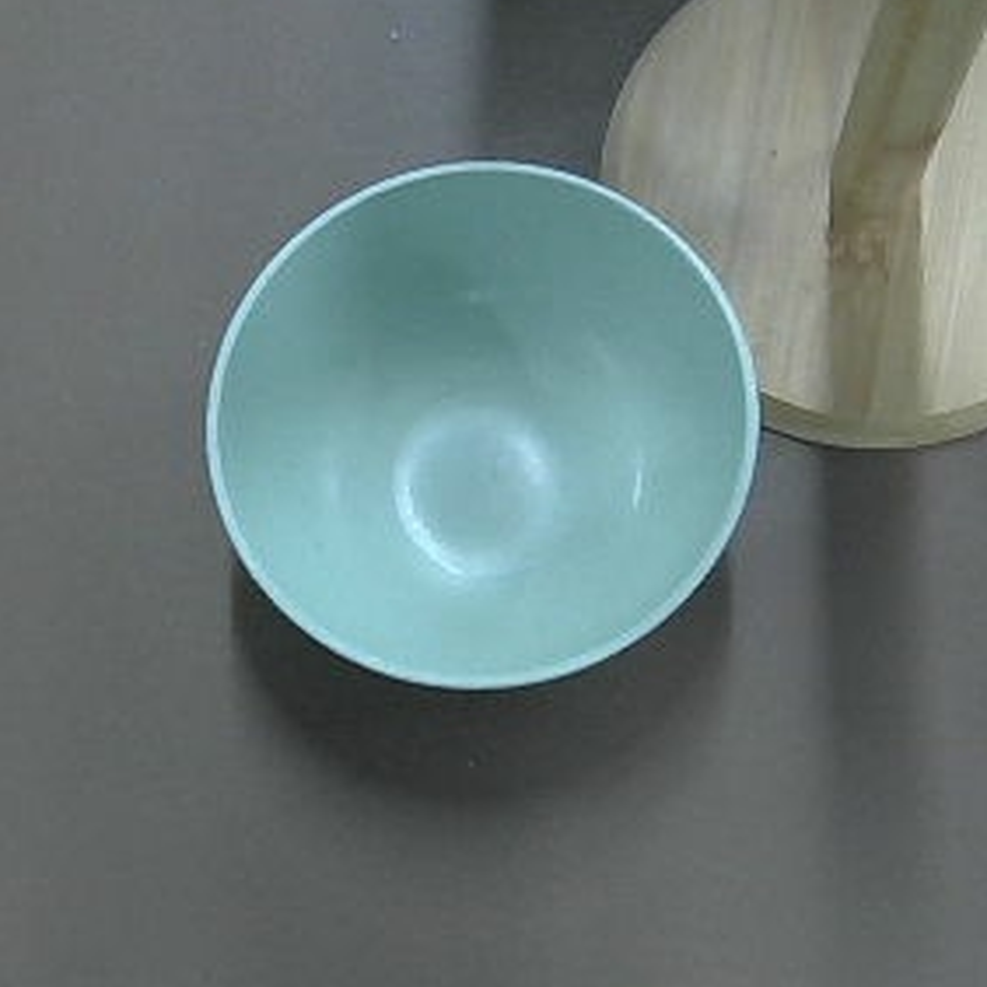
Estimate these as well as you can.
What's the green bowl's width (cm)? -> 13.5
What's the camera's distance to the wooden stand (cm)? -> 44.6
